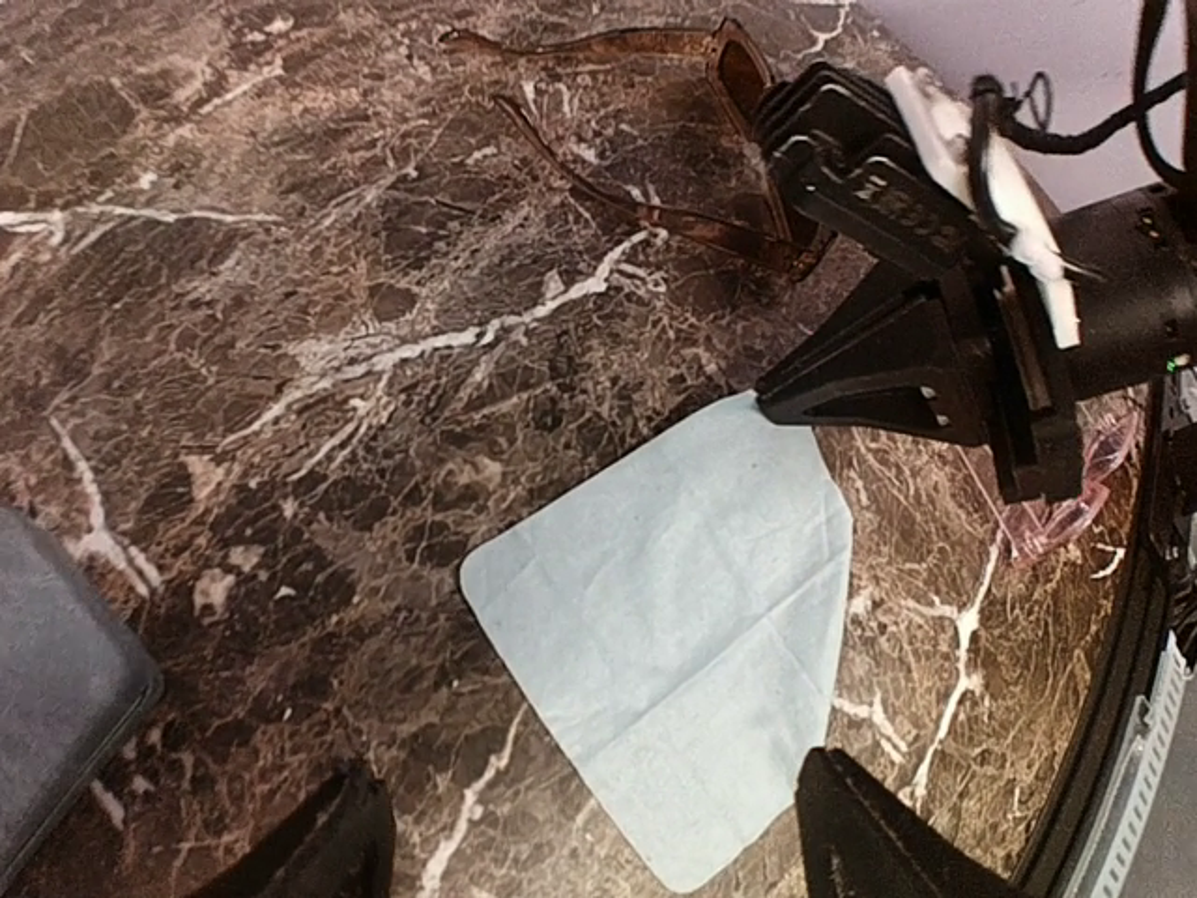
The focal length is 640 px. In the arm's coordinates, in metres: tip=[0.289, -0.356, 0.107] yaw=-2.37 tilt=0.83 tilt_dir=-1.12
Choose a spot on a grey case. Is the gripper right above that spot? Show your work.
Grey case: at (57, 693)
Going straight down, the gripper lands at: (493, 742)
Offset right in the picture ≈ -0.118 m
Offset up in the picture ≈ 0.005 m
Picture right, in the arm's axes = (cos(yaw), sin(yaw)) = (cos(-2.37), sin(-2.37)) = (-0.717, -0.697)
Picture up, in the arm's axes = (-sin(yaw), cos(yaw)) = (0.697, -0.717)
Move = offset right × picture right + offset up × picture up = -0.118 × (-0.717, -0.697) + 0.005 × (0.697, -0.717) = (0.088, 0.079) m
Target = tip + move = (0.289, -0.356) + (0.088, 0.079) = (0.377, -0.277) m
Distance to move = √(0.088² + 0.079²) = 0.118 m
Lined up (within 0.02 m)? 0.118 ≥ 0.02, so no
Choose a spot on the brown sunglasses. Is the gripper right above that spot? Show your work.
Brown sunglasses: at (743, 77)
Going straight down, the gripper lands at: (493, 742)
Offset right in the picture ≈ 0.106 m
Offset up in the picture ≈ 0.288 m
Picture right, in the arm's axes = (cos(yaw), sin(yaw)) = (cos(-2.37), sin(-2.37)) = (-0.717, -0.697)
Picture up, in the arm's axes = (-sin(yaw), cos(yaw)) = (0.697, -0.717)
Move = offset right × picture right + offset up × picture up = 0.106 × (-0.717, -0.697) + 0.288 × (0.697, -0.717) = (0.125, -0.280) m
Target = tip + move = (0.289, -0.356) + (0.125, -0.280) = (0.414, -0.636) m
Distance to move = √(0.125² + (-0.280)²) = 0.307 m
Lined up (within 0.02 m)? 0.307 ≥ 0.02, so no
